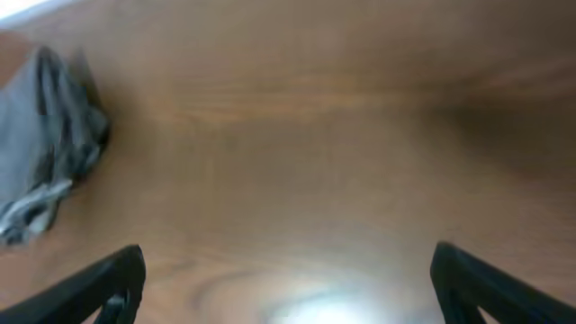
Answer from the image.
depth to the spot at pixel (x=67, y=202) ... 49.3 cm
the spot at pixel (x=563, y=79) depth value ... 24.8 cm
camera range to the spot at pixel (x=199, y=56) ... 43.5 cm
the spot at pixel (x=499, y=296) distance to camera ... 6.7 cm
